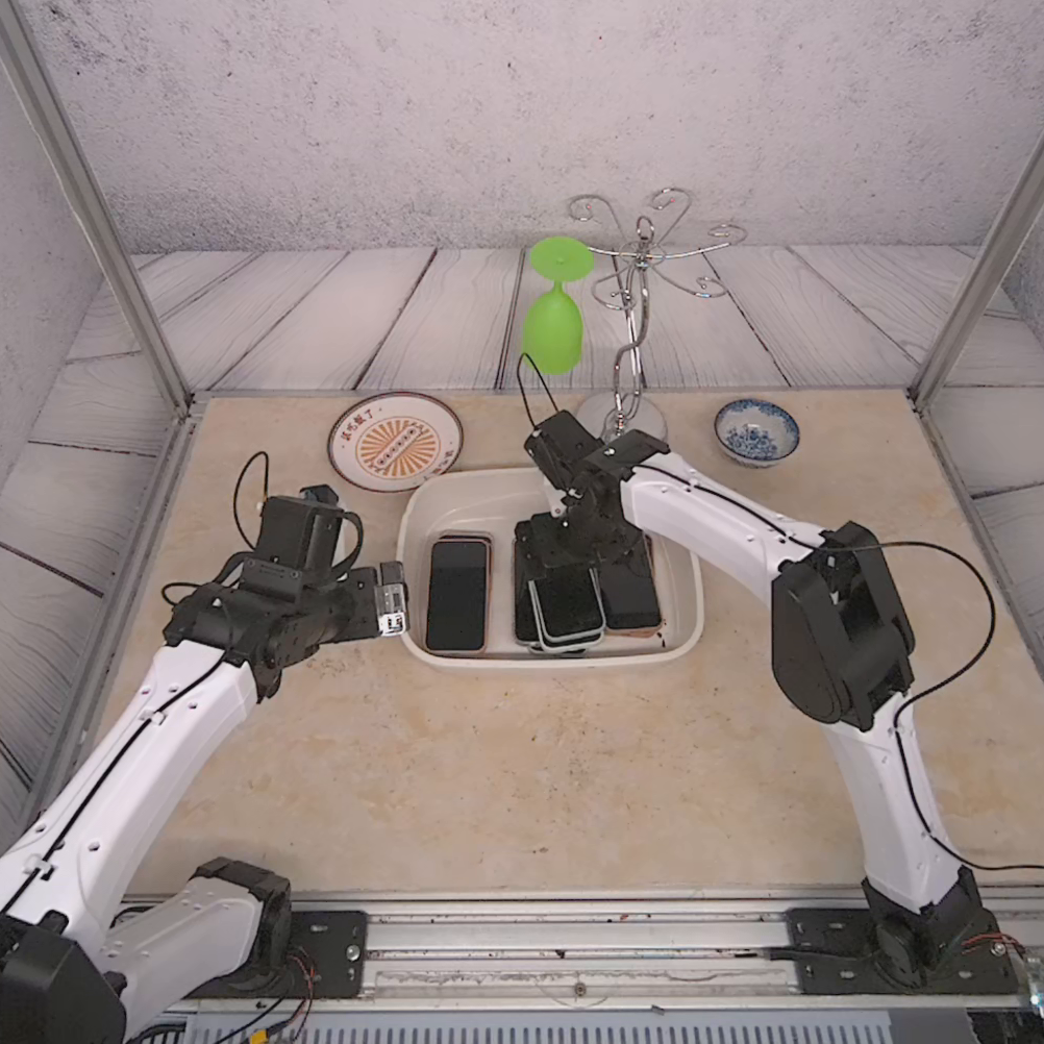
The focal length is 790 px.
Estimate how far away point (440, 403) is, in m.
1.200
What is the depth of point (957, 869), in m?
0.647
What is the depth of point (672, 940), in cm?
75.9
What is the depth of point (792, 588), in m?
0.555
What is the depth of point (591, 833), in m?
0.826
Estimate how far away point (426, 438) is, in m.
1.179
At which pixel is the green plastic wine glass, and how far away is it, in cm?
(551, 343), 99.7 cm
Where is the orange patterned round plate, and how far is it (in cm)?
(391, 442), 117.6 cm
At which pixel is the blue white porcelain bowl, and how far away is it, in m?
(754, 432), 1.168 m
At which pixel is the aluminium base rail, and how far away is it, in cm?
(643, 953), 76.1 cm
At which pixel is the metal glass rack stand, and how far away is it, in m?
(618, 407), 1.160 m
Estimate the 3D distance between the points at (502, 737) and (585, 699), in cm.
10.5
